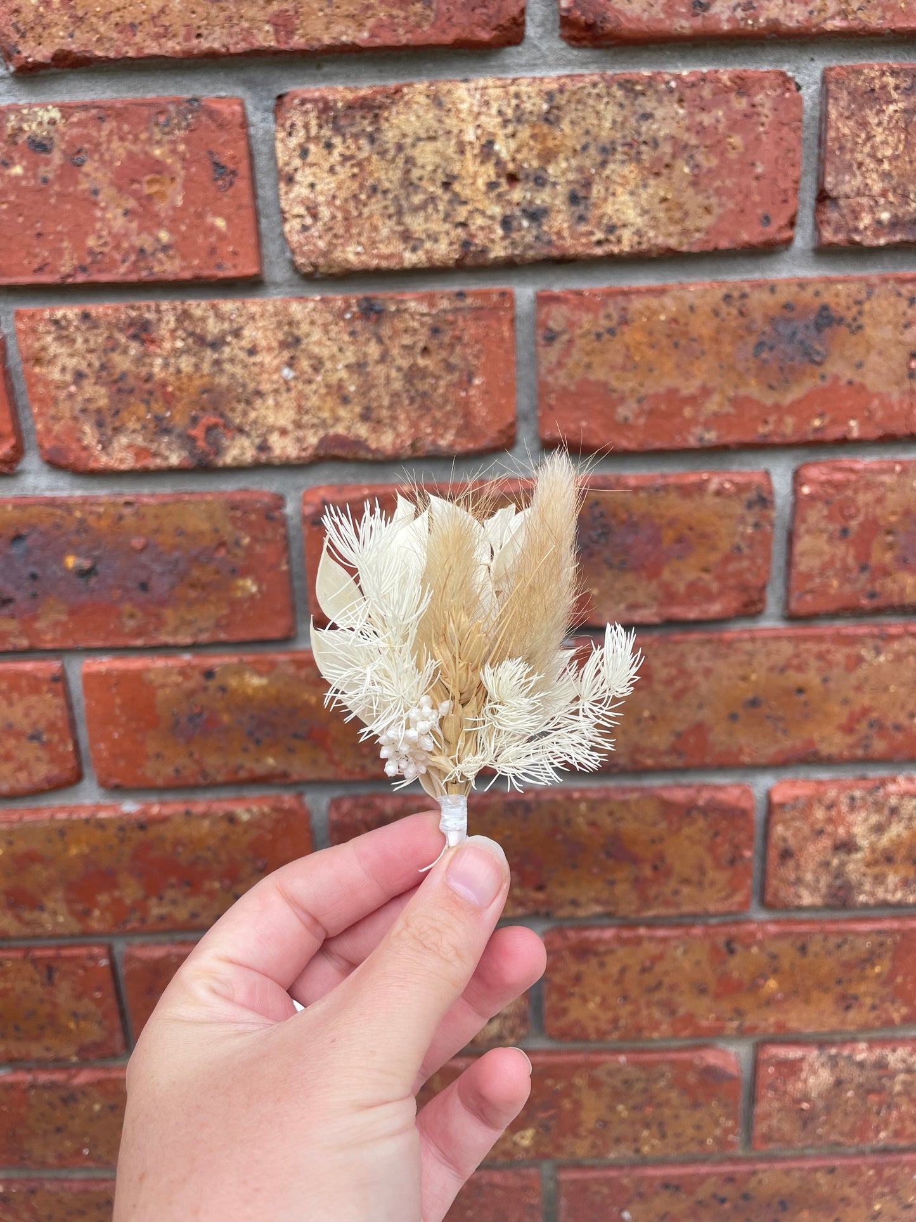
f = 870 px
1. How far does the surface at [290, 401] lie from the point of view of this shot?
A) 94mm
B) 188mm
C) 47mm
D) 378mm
D
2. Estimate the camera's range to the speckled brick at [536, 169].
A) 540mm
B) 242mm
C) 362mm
C
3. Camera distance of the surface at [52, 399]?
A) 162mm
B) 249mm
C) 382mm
C
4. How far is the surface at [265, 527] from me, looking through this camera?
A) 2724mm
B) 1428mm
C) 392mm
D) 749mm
C
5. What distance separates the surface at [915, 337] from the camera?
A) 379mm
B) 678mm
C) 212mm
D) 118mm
A
